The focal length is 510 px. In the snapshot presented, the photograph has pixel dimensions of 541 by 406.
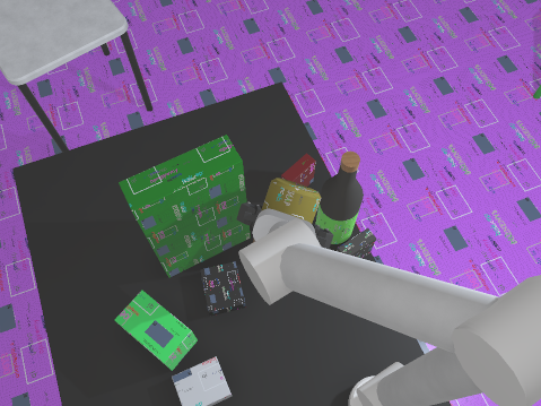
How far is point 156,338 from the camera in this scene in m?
0.914

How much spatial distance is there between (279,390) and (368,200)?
3.711 feet

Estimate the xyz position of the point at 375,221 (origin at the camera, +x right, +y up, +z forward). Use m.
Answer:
(0.392, -0.068, 1.921)

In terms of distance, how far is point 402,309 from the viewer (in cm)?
44.4

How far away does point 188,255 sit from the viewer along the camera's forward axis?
1.005 meters

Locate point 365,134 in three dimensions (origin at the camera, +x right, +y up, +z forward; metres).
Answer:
(0.386, 0.280, 2.101)

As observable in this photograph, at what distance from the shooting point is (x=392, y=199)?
196.2 cm

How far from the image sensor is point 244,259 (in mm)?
592

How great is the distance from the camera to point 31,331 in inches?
68.44

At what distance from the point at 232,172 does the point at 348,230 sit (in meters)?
0.285

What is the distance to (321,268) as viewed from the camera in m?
0.523

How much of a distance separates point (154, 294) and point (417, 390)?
0.604 meters

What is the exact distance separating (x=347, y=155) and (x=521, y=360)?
51.3 cm

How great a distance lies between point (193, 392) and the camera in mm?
920

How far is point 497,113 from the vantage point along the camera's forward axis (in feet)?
7.031

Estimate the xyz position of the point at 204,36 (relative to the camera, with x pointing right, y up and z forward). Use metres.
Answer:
(-0.297, 0.753, 2.351)

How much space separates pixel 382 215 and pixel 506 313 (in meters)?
1.575
